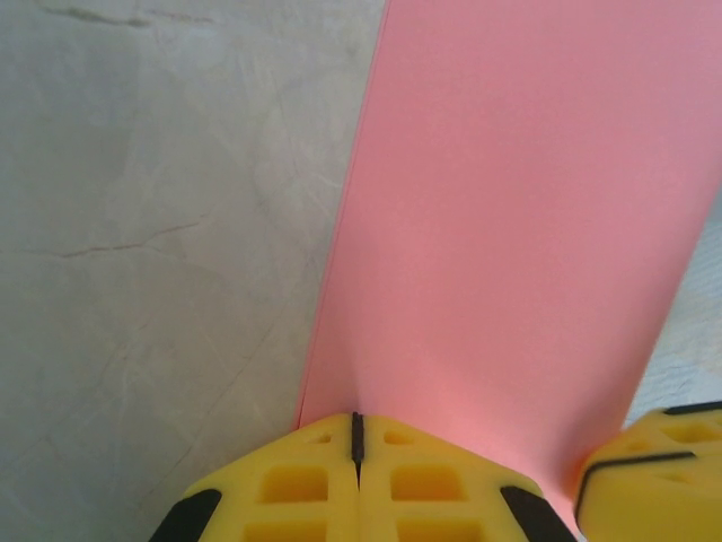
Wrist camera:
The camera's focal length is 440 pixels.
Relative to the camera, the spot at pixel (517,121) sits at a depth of 95 mm.
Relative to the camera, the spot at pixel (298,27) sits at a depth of 64 mm.
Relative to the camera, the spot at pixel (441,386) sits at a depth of 105 mm.
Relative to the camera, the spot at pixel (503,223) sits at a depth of 102 mm.
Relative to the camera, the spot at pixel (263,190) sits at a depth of 68 mm.
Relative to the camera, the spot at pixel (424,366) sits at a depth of 99 mm.
